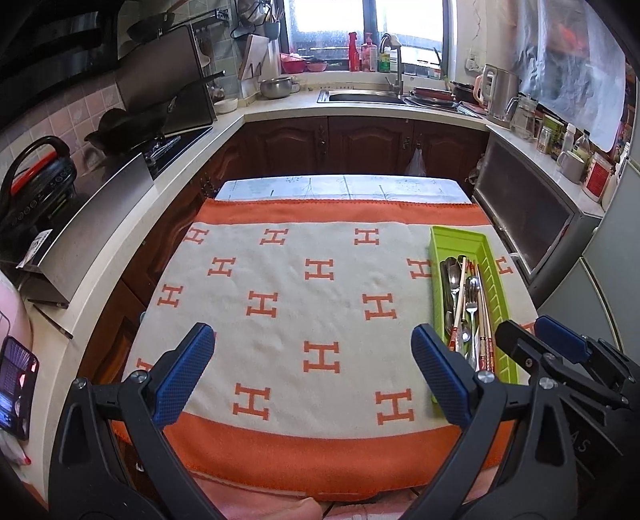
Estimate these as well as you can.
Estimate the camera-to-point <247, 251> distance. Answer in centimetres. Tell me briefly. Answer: About 44.6 cm from the camera.
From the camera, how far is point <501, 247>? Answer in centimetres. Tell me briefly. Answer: That's 40.5 cm.
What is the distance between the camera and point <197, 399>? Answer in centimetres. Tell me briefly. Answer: Roughly 25.5 cm from the viewpoint.
